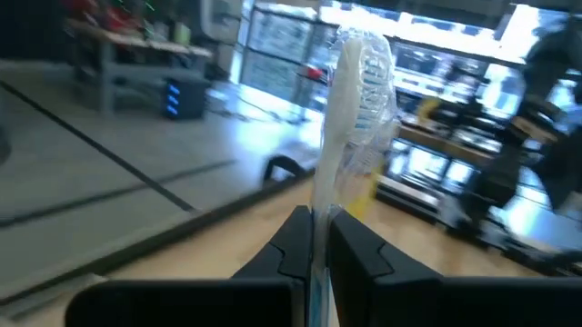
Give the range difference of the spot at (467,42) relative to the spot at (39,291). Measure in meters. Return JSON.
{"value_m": 3.48}
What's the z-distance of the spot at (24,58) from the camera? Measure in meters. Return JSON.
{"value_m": 3.73}
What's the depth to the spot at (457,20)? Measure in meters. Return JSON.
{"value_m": 3.82}
